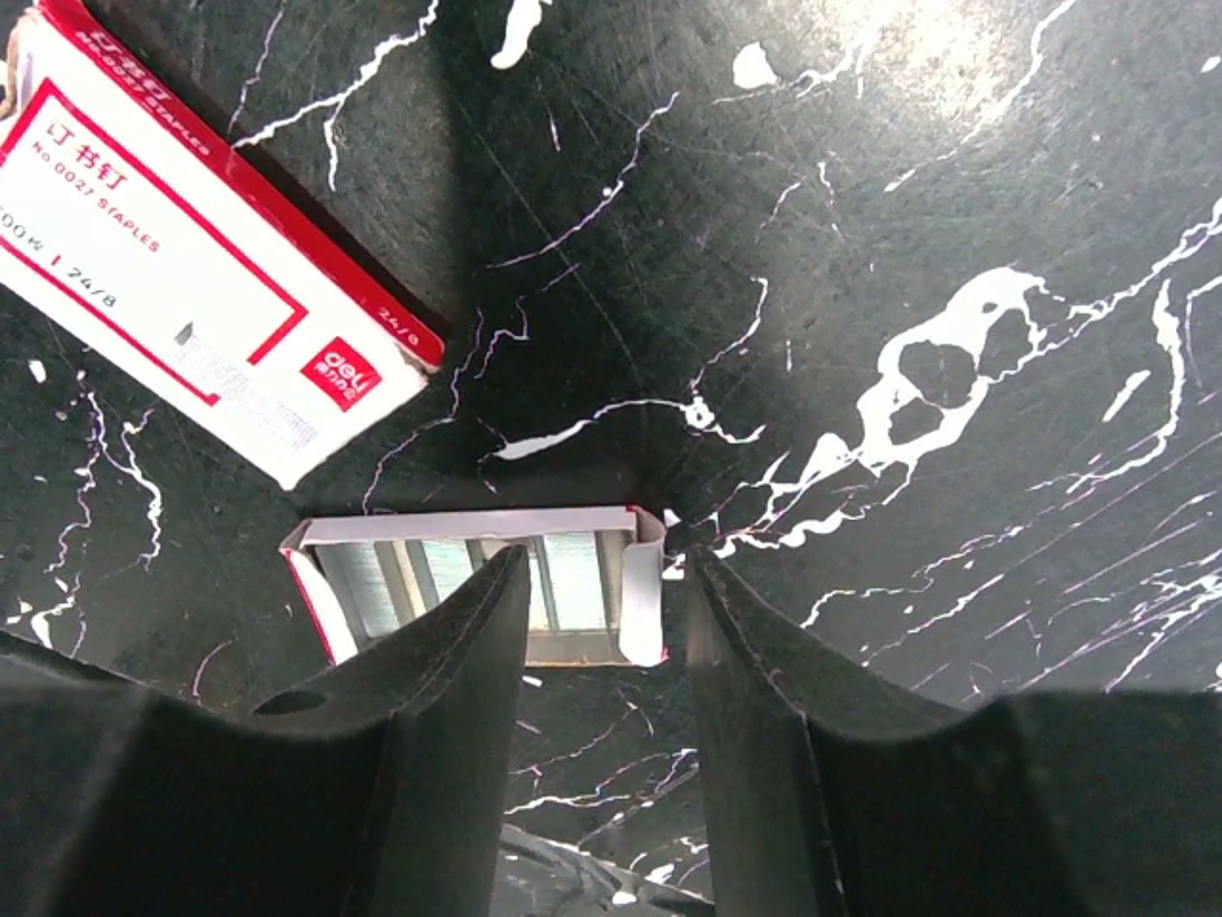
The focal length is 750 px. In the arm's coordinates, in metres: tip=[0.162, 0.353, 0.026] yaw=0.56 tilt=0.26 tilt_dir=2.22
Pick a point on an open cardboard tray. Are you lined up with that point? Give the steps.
Open cardboard tray: pixel (363, 583)
Spot straight below the gripper: (605, 555)
Error right in the image: about -0.050 m
Error up in the image: about -0.009 m
Image right, in the arm's axes = (cos(yaw), sin(yaw)) = (cos(0.56), sin(0.56)) = (0.847, 0.531)
Image up, in the arm's axes = (-sin(yaw), cos(yaw)) = (-0.531, 0.847)
Move = error right * image right + error up * image up = -0.050 * (0.847, 0.531) + (-0.009) * (-0.531, 0.847) = (-0.038, -0.034) m
New position = tip + move = (0.162, 0.353) + (-0.038, -0.034) = (0.124, 0.319) m
Distance to move = sqrt((-0.038)^2 + (-0.034)^2) = 0.051 m
Lined up (within 0.02 m)? 0.051 >= 0.02, so no
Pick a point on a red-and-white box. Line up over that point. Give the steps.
Red-and-white box: pixel (182, 239)
Spot straight below the gripper: (605, 555)
Error right in the image: about -0.061 m
Error up in the image: about 0.067 m
Image right, in the arm's axes = (cos(yaw), sin(yaw)) = (cos(0.56), sin(0.56)) = (0.847, 0.531)
Image up, in the arm's axes = (-sin(yaw), cos(yaw)) = (-0.531, 0.847)
Move = error right * image right + error up * image up = -0.061 * (0.847, 0.531) + 0.067 * (-0.531, 0.847) = (-0.087, 0.024) m
New position = tip + move = (0.162, 0.353) + (-0.087, 0.024) = (0.075, 0.377) m
Distance to move = sqrt((-0.087)^2 + 0.024^2) = 0.090 m
Lined up before the move (within 0.02 m)? 0.090 >= 0.02, so no
